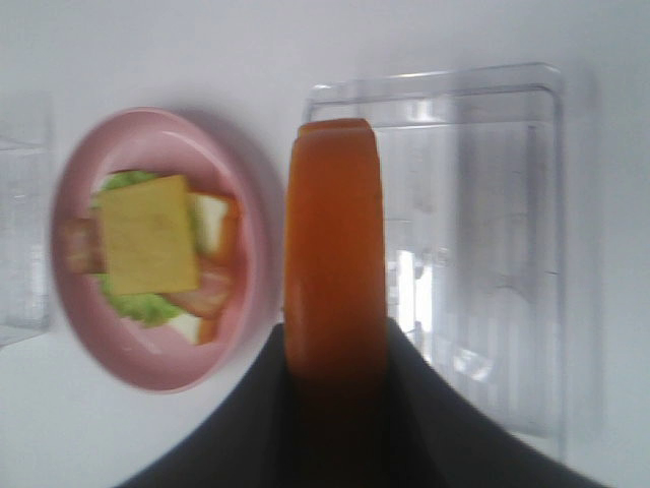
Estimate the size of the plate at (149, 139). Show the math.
True size: about 20.1 cm
Opposite edges: (159, 109), (159, 390)
Size in pixels = 390 - 109 = 281 px
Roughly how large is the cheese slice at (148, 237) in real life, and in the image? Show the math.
True size: about 7.9 cm
Opposite edges: (141, 183), (155, 291)
Size in pixels = sqrt((155 - 141)^2 + (291 - 183)^2) = 109 px
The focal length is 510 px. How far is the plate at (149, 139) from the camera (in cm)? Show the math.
Distance from the camera = focal length * true size / size in pixels = 510 * 20.1 / 281 = 36.5 cm
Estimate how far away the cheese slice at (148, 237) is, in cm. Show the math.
Distance from the camera = focal length * true size / size in pixels = 510 * 7.9 / 109 = 37.0 cm
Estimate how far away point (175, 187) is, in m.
0.355
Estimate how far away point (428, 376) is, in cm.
9.0
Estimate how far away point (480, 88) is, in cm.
29.3
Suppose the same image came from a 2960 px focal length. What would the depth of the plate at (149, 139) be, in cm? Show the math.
Distance from the camera = focal length * true size / size in pixels = 2960 * 20.1 / 281 = 211.7 cm
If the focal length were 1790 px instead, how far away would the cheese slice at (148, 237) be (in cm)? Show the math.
Distance from the camera = focal length * true size / size in pixels = 1790 * 7.9 / 109 = 129.7 cm
